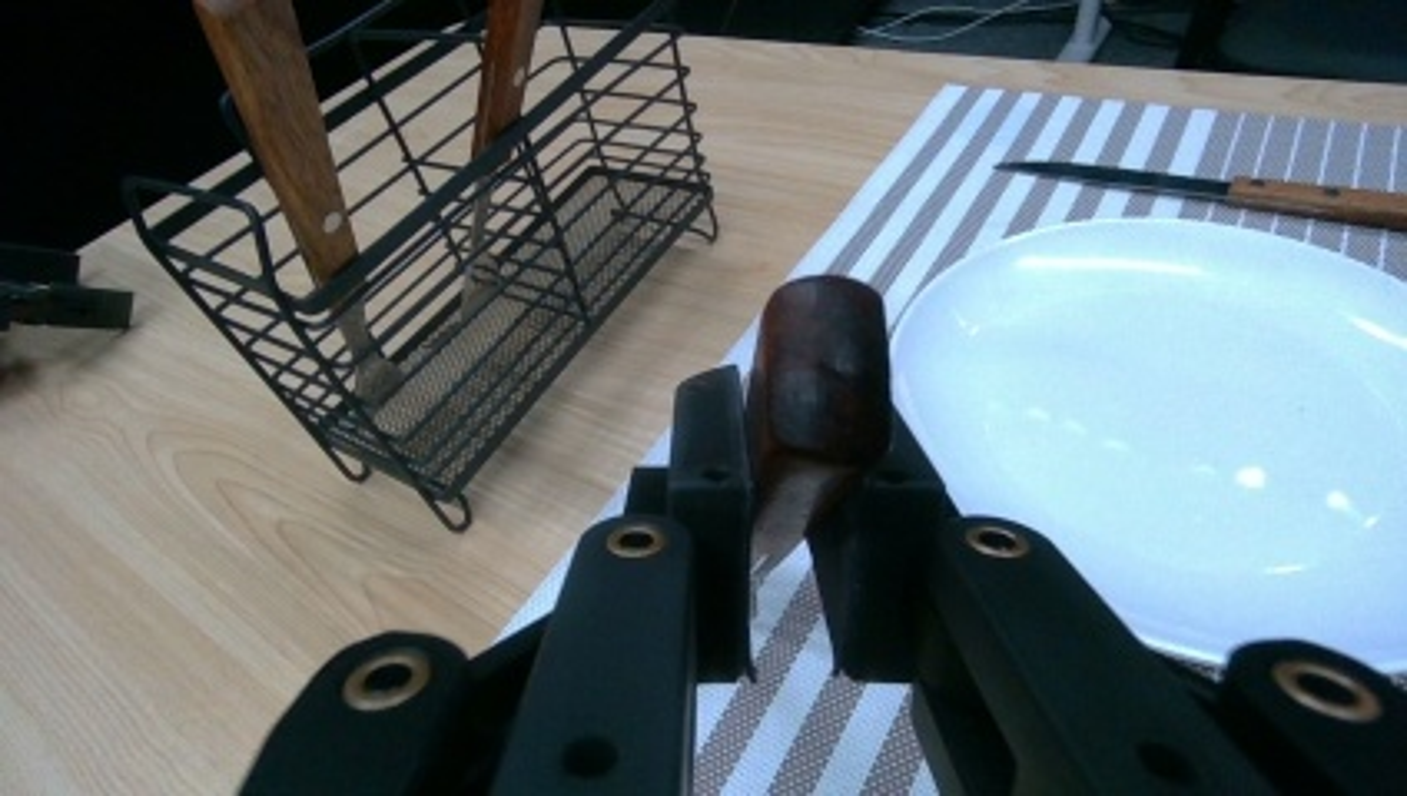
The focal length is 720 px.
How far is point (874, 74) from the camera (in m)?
0.49
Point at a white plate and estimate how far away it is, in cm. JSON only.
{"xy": [1149, 366], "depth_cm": 27.8}
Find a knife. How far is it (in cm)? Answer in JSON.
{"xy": [1282, 190], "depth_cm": 32.4}
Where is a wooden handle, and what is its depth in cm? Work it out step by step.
Location: (290, 137)
Edge pixels: (252, 144), (320, 117)
Span in pixels = √((320 - 252)² + (144 - 117)²) = 73 px
Physical span ≈ 1.5 cm
Distance = focal length × physical span / span in pixels = 720 × 1.5 / 73 = 14.8 cm
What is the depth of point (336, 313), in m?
0.20
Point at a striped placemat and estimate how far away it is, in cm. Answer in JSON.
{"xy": [804, 734], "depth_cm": 21.3}
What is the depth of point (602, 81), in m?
0.56
